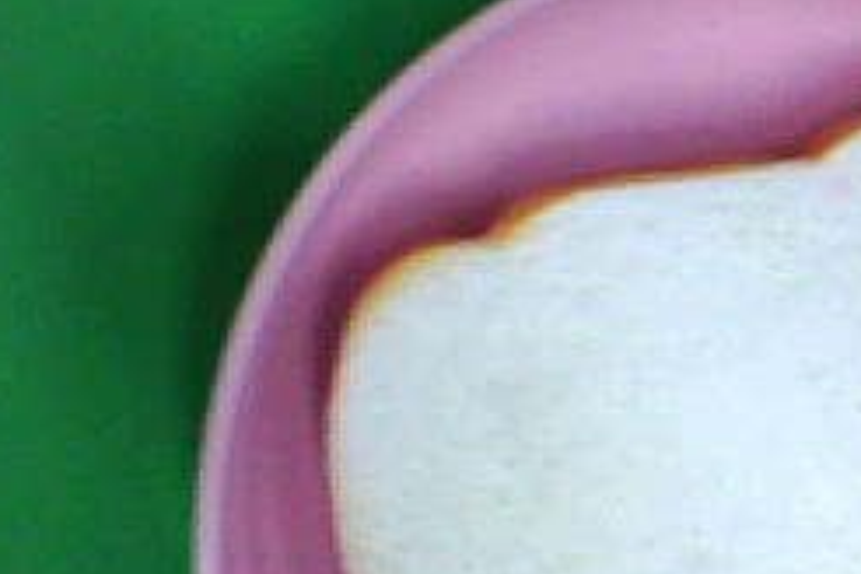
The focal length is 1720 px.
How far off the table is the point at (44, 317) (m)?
0.000
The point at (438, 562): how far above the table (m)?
0.027
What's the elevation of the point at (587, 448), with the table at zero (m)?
0.028
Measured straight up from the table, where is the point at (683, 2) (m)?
0.018
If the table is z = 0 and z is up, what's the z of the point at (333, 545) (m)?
0.020
